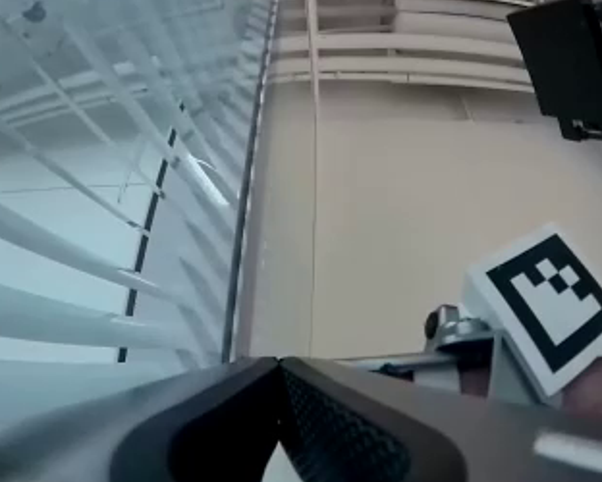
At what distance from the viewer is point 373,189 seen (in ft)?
5.874

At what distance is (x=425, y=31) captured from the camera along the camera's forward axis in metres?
1.496

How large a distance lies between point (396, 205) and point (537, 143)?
1.447 m

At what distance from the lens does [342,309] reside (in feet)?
5.253

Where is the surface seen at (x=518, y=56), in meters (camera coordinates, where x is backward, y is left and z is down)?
(-1.588, -1.581, -1.234)

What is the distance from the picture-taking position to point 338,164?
6.006 ft

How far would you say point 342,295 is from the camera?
1620 millimetres

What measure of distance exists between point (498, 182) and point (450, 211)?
19.45 inches

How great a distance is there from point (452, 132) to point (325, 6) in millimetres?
1260

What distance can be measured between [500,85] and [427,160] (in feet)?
2.906

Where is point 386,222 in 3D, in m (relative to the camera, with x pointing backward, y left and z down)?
(-1.739, -0.518, -0.105)

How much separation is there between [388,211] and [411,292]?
49.7cm

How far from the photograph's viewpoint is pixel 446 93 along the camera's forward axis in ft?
6.729

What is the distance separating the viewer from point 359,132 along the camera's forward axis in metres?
1.902

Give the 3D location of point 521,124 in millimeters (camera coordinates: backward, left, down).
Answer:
(-2014, -1849, -897)

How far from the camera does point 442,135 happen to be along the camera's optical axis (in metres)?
1.928

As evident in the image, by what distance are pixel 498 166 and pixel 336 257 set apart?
138.8 centimetres

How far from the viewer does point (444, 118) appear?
1973 mm
